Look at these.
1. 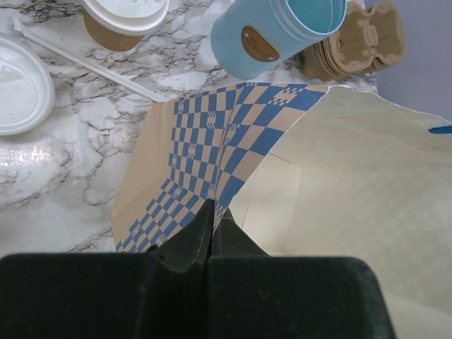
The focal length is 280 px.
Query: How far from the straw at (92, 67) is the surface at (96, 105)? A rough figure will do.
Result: Approx. 2 inches
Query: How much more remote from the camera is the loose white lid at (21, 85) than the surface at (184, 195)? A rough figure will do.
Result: Approx. 3 inches
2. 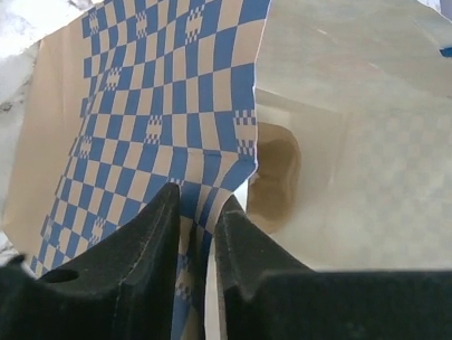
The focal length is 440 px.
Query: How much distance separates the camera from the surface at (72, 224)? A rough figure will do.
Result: Approx. 8 inches
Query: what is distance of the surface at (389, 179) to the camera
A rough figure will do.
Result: Approx. 15 inches
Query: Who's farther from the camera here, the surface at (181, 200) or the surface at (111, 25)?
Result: The surface at (111, 25)
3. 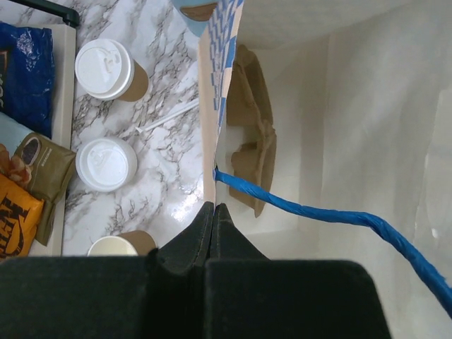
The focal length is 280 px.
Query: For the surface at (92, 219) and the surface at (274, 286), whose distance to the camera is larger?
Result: The surface at (92, 219)
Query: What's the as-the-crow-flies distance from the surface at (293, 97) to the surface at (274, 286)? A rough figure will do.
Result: Approx. 11 inches
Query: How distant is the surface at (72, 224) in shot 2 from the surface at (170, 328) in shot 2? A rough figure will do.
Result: Approx. 5 inches
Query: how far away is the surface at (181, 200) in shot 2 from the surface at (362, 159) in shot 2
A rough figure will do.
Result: Approx. 12 inches
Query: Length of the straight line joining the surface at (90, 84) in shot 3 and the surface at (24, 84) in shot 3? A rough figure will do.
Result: Approx. 6 inches
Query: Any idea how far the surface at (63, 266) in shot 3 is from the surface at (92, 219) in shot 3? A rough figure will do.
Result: Approx. 22 inches
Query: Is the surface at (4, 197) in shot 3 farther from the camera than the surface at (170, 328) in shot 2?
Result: Yes
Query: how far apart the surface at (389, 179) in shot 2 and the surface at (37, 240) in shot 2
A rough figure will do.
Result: Approx. 11 inches
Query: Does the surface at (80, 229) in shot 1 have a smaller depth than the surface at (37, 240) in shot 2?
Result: No
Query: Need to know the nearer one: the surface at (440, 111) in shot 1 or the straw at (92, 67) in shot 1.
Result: The straw at (92, 67) in shot 1
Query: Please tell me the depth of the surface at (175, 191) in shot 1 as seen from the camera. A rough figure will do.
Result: Approx. 8 inches
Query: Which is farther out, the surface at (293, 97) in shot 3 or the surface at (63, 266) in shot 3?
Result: The surface at (293, 97) in shot 3
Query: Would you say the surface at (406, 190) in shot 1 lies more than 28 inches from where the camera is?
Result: No
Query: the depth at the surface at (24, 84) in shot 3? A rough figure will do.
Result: Approx. 18 inches
